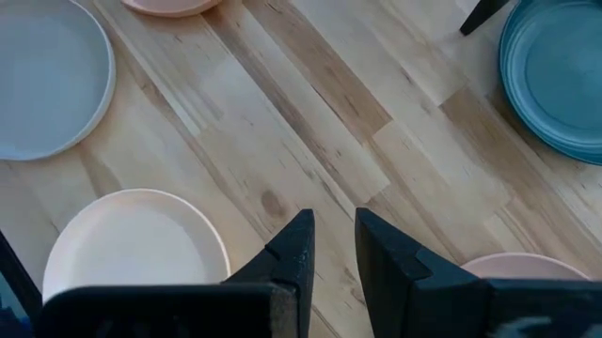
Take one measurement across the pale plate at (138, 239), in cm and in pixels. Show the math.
Real span ~ 16.6 cm
Edge pixels: (53, 249), (216, 231)
Span in the image = sqrt((216 - 53)**2 + (249 - 231)**2) = 164 px
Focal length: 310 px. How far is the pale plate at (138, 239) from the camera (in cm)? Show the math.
Depth = focal length * real span / span in the image = 310 * 16.6 / 164 = 31.4 cm
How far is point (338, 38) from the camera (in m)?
0.330
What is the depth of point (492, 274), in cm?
29.6
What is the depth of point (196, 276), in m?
0.309
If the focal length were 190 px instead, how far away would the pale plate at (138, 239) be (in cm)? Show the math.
Depth = focal length * real span / span in the image = 190 * 16.6 / 164 = 19.2 cm
